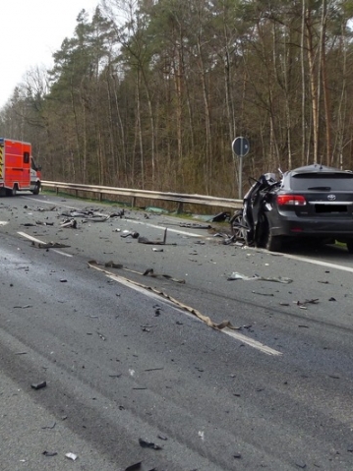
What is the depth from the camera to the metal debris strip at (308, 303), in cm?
697.7
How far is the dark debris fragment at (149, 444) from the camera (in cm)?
331.2
